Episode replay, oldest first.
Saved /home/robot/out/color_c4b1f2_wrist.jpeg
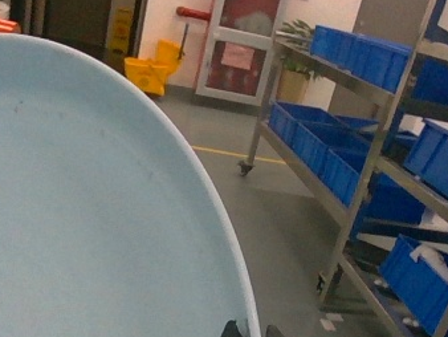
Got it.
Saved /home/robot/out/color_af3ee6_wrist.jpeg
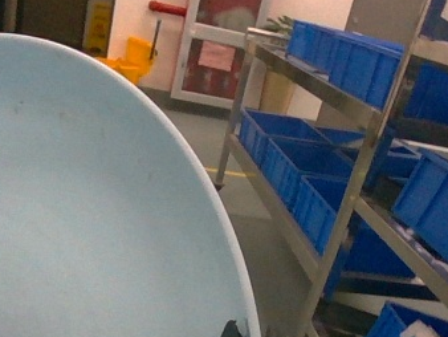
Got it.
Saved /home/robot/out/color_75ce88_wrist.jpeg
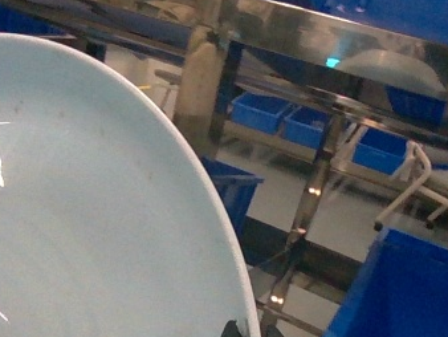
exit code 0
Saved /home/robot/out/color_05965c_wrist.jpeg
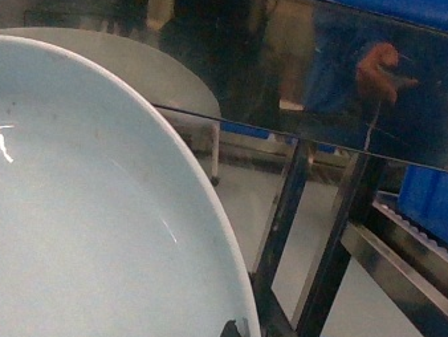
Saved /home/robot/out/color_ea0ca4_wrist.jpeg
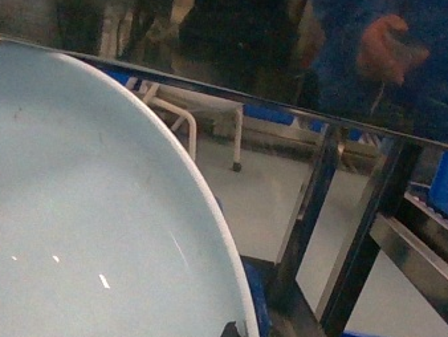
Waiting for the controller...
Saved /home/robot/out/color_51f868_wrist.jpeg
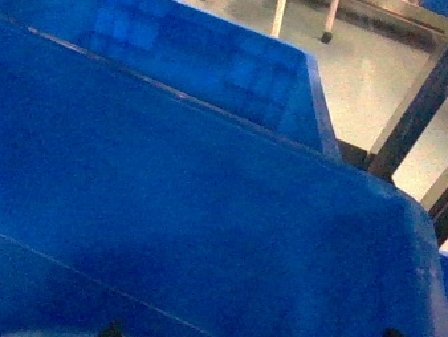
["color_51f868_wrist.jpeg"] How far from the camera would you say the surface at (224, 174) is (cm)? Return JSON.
{"estimate_cm": 34.1}
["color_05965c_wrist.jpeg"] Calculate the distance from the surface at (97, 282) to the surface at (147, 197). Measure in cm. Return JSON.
{"estimate_cm": 2.4}
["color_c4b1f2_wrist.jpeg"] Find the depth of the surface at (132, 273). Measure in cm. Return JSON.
{"estimate_cm": 11.9}
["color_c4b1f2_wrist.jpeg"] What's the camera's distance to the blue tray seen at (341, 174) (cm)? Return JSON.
{"estimate_cm": 240.2}
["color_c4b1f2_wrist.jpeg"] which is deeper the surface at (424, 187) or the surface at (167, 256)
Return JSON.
{"estimate": "surface at (424, 187)"}
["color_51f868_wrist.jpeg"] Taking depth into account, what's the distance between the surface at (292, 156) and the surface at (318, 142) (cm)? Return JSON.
{"estimate_cm": 12.1}
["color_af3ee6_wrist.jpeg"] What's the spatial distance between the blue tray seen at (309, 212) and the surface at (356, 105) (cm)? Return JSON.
{"estimate_cm": 45.5}
